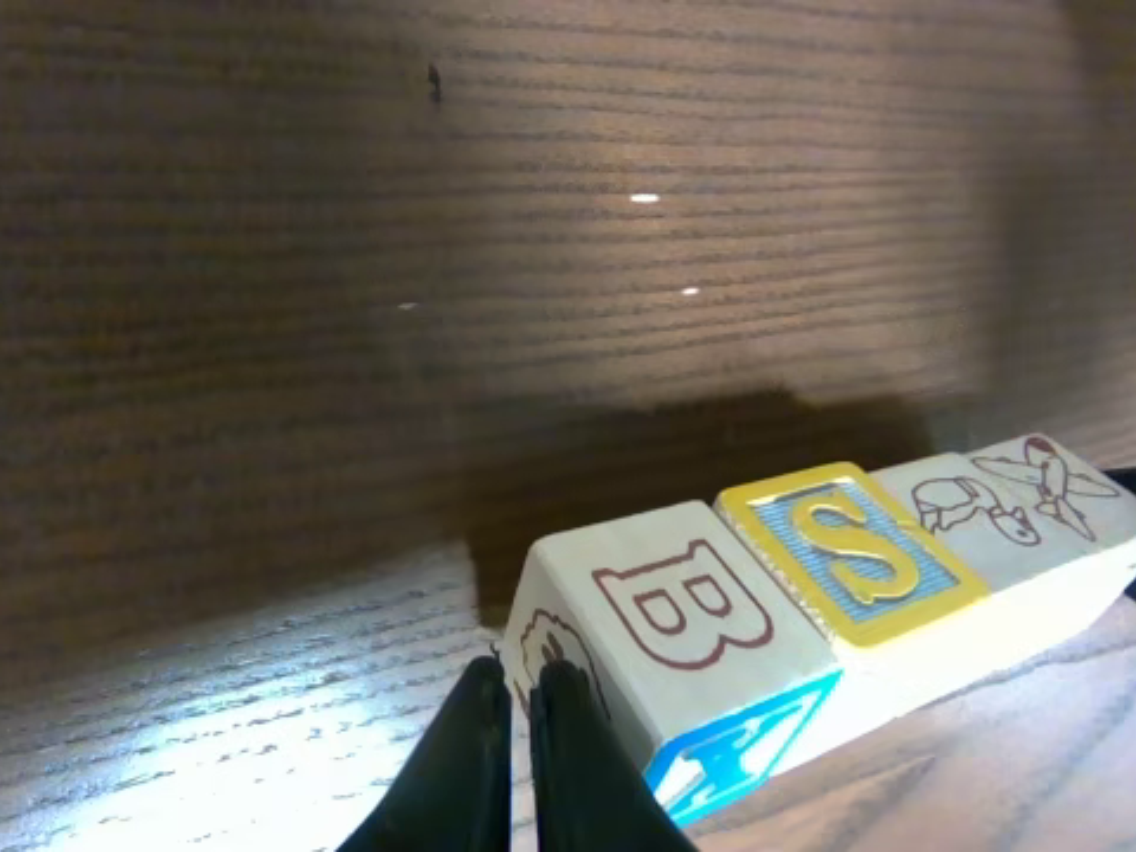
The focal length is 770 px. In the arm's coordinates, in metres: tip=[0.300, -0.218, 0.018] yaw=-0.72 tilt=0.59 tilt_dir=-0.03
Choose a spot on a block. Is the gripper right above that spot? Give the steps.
Block: pixel (652, 604)
Where the gripper would land: (437, 629)
Gap right in the image ≈ 0.016 m
Gap up in the image ≈ 0.011 m
Image right, in the arm's axes = (cos(yaw), sin(yaw)) = (cos(-0.72), sin(-0.72)) = (0.752, -0.659)
Image up, in the arm's axes = (-sin(yaw), cos(yaw)) = (0.659, 0.752)
Move = gap right * image right + gap up * image up = 0.016 * (0.752, -0.659) + 0.011 * (0.659, 0.752) = (0.019, -0.002) m
Goal = tip + move = (0.300, -0.218) + (0.019, -0.002) = (0.319, -0.220) m
Length of the move = sqrt(0.019^2 + (-0.002)^2) = 0.019 m
Lined up (within 0.02 m)? 0.019 < 0.02, so yes
